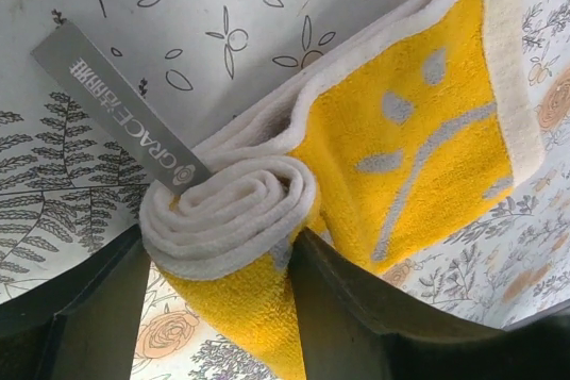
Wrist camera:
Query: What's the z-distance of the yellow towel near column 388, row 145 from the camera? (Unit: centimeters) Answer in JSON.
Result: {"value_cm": 16.3}
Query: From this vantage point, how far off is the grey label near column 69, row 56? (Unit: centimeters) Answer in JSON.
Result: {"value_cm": 10.8}
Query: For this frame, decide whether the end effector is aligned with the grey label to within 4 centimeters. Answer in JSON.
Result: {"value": false}
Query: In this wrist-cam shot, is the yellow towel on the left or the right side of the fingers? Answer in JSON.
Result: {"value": "right"}
